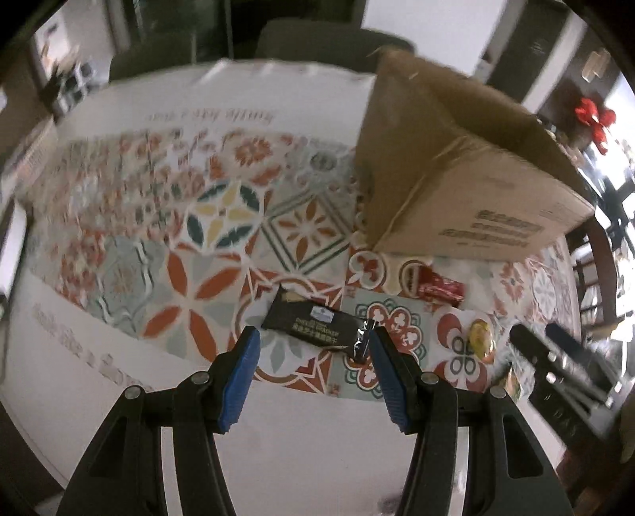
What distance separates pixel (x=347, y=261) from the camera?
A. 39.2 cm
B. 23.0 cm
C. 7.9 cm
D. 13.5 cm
B
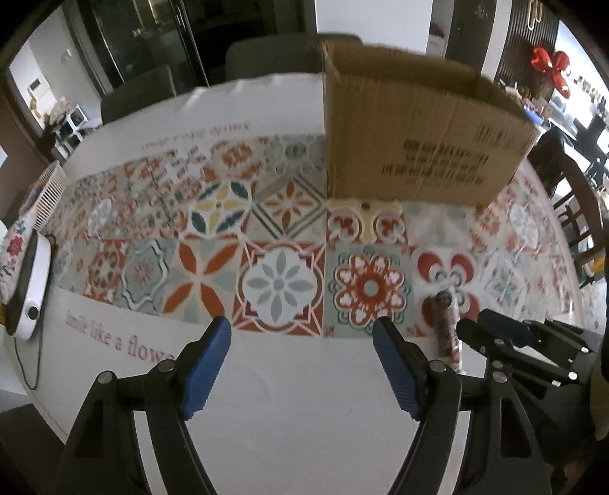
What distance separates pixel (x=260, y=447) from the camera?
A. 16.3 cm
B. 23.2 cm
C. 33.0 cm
A
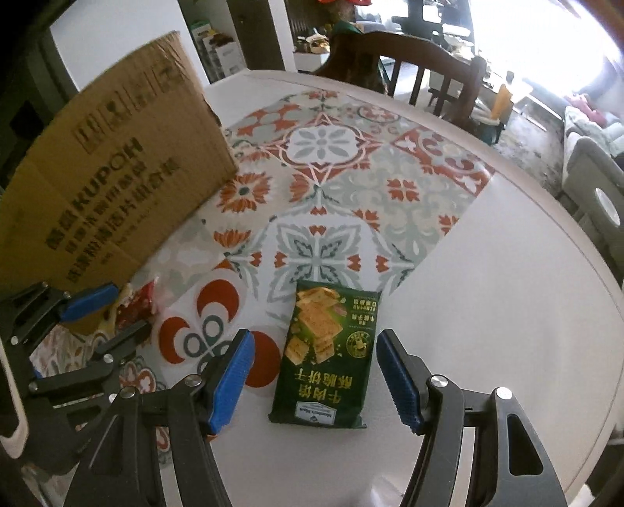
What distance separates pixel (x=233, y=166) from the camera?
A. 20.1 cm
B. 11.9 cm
A
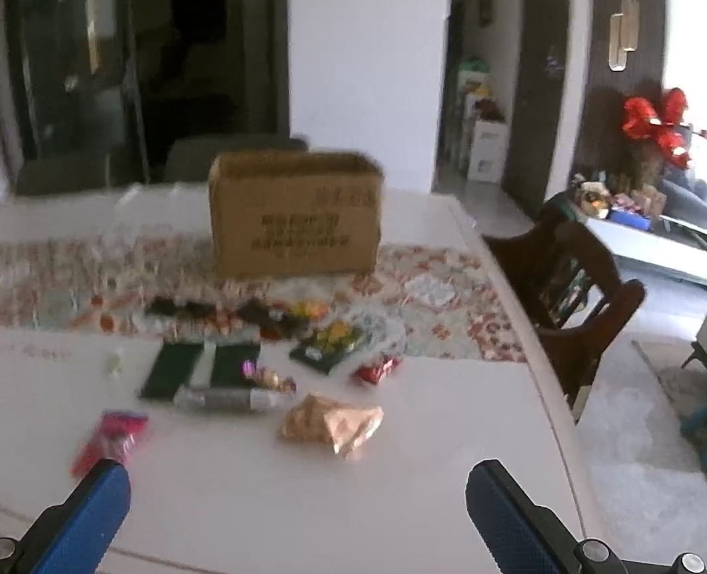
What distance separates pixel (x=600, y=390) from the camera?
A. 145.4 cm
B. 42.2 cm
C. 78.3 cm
A
